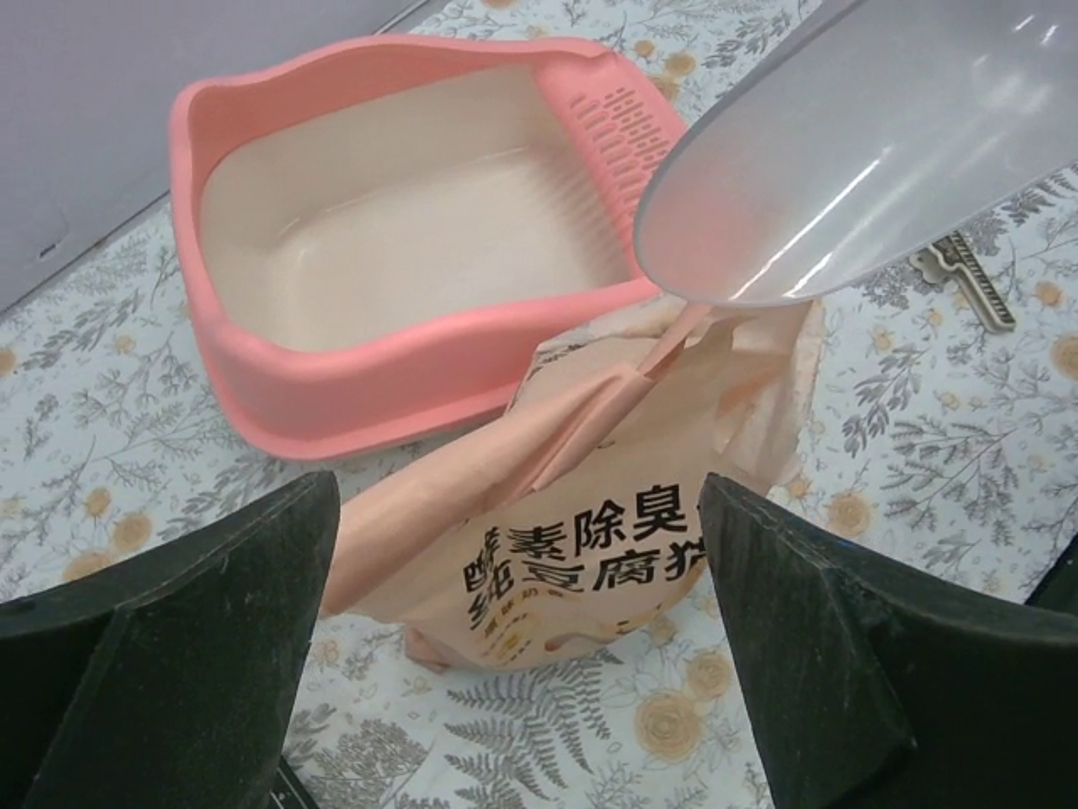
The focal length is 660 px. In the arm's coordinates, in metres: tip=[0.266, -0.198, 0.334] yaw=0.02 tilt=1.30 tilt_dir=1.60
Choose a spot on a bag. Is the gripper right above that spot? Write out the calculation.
Bag: at (541, 535)
Spot straight below the gripper: (535, 596)
Error right in the picture ≈ 0.003 m
Error up in the picture ≈ 0.015 m
Picture right, in the arm's axes = (cos(yaw), sin(yaw)) = (cos(0.02), sin(0.02)) = (1.000, 0.020)
Picture up, in the arm's axes = (-sin(yaw), cos(yaw)) = (-0.020, 1.000)
Move = error right * picture right + error up * picture up = 0.003 * (1.000, 0.020) + 0.015 * (-0.020, 1.000) = (0.003, 0.015) m
New position = tip + move = (0.266, -0.198) + (0.003, 0.015) = (0.269, -0.183) m
Distance to move = sqrt(0.003^2 + 0.015^2) = 0.015 m
Lined up (within 0.02 m)? 0.015 < 0.02, so yes
